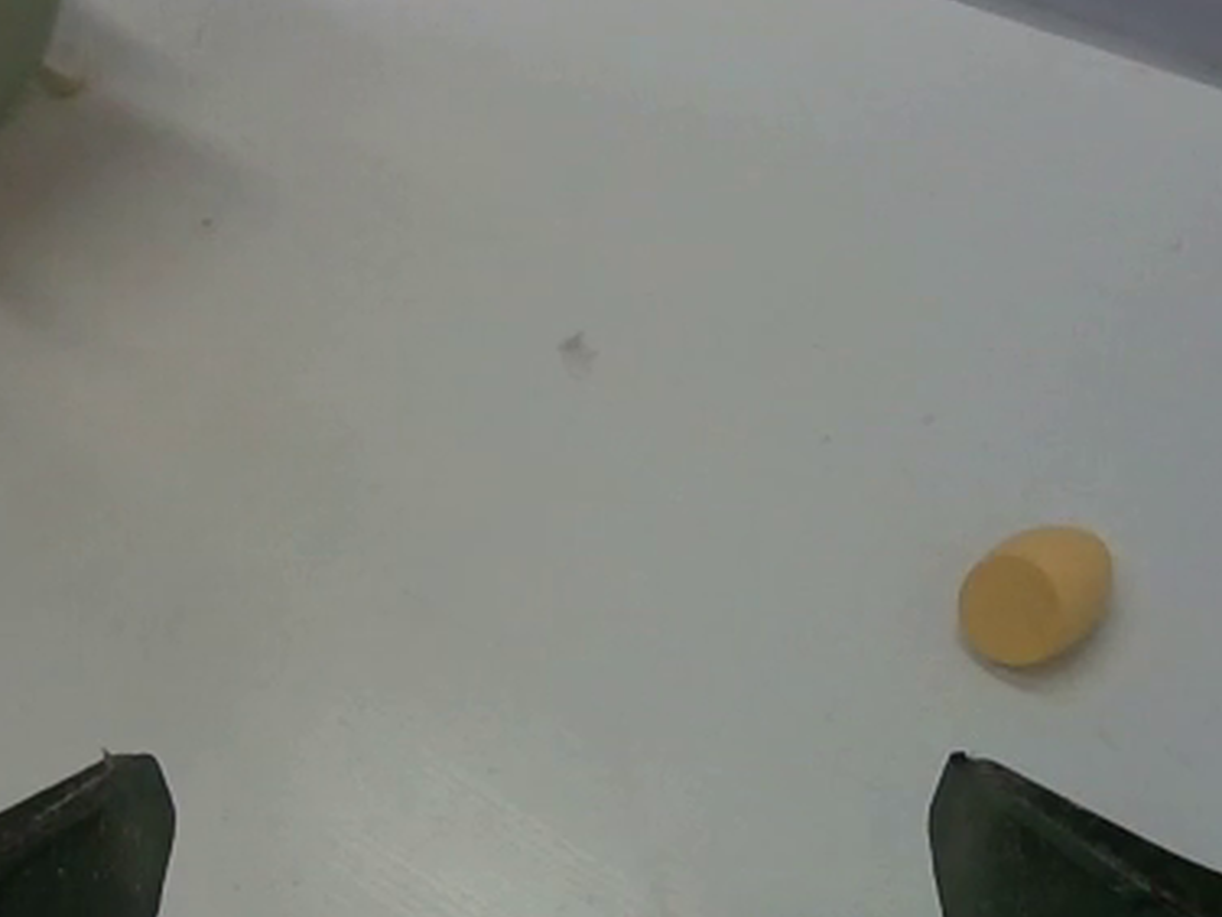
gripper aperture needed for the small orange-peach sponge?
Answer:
0.052m
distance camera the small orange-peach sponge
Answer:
0.405m
